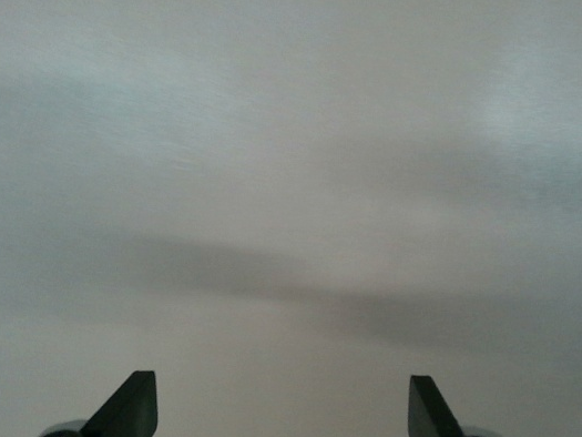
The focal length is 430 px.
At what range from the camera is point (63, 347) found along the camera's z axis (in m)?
0.273

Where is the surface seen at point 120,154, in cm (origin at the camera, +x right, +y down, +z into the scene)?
(-9.6, -3.6, 24.8)

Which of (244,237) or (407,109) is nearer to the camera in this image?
(407,109)

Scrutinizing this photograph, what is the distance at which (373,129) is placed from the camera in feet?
0.754

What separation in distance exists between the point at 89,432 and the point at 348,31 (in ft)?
0.674

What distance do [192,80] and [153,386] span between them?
159 mm

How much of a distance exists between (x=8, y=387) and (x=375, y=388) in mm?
237

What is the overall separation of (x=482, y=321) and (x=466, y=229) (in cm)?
5.6

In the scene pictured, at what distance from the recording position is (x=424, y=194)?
233 millimetres

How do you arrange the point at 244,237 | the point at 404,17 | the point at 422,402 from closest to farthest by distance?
1. the point at 422,402
2. the point at 404,17
3. the point at 244,237

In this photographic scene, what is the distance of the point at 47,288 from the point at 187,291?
89 mm

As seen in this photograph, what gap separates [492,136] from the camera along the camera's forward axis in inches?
8.80

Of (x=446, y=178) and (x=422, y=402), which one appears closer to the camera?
(x=422, y=402)

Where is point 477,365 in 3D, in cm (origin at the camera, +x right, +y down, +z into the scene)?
(11.1, 8.7, 24.6)

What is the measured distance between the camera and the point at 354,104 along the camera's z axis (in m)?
0.229

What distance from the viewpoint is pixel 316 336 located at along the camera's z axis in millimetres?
254

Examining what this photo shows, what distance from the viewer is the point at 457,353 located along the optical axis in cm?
24.6

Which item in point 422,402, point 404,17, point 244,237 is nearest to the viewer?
point 422,402

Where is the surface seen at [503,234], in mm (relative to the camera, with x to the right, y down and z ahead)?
(118, 9, 232)

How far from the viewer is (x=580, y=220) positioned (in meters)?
0.226

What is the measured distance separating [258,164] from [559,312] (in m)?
0.190

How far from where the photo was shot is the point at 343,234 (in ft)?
0.793
